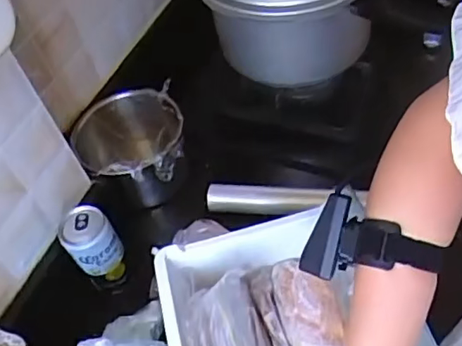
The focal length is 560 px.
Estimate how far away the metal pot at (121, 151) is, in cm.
83.2
